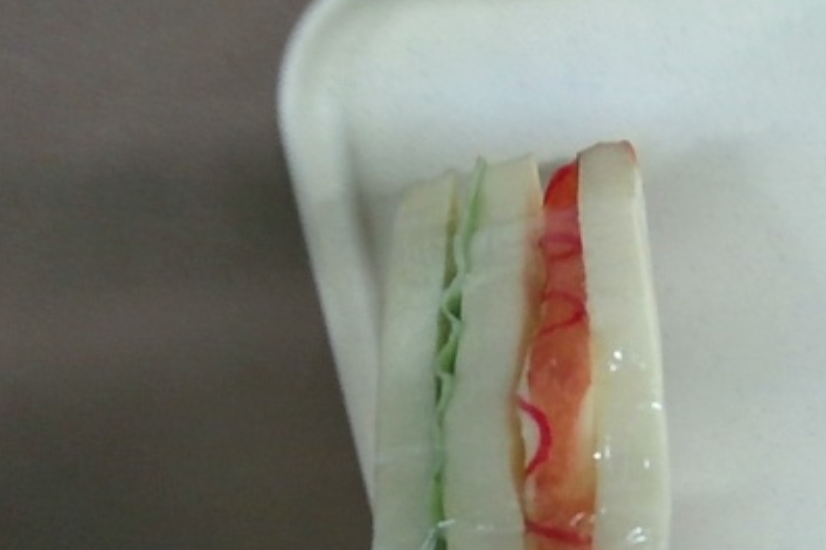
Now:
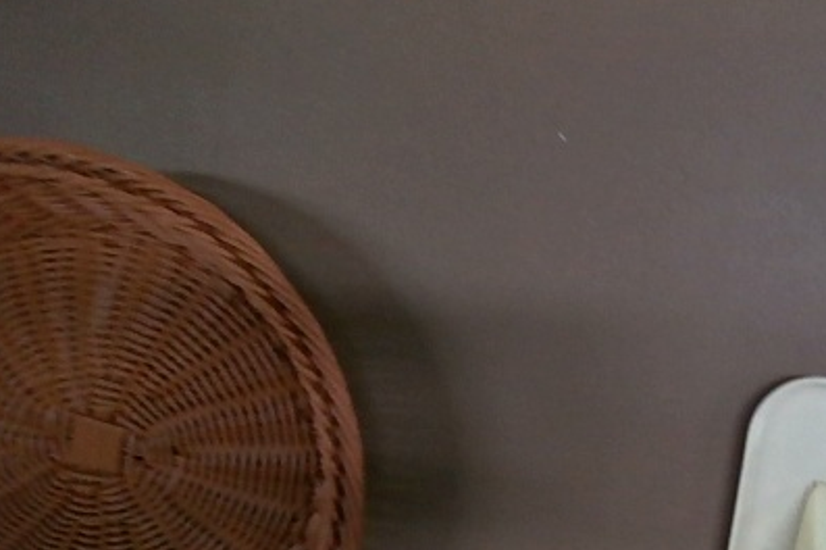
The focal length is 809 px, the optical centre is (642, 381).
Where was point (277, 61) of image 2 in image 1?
out of view
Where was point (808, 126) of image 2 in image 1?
out of view
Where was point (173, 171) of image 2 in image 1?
out of view
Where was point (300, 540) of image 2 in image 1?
out of view
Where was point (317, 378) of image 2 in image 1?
out of view
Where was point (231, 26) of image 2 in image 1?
out of view
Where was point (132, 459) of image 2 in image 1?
out of view
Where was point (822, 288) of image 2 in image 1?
out of view
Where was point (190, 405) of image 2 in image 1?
out of view
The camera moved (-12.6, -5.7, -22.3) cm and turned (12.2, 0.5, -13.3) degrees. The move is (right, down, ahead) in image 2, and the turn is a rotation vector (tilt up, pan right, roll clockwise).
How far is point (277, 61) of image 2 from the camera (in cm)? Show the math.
Same point in image 1: out of view, so can't triangulate
Estimated depth ≈ 39.5 cm
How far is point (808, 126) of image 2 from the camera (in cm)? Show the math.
Same point in image 1: out of view, so can't triangulate
Estimated depth ≈ 40.1 cm
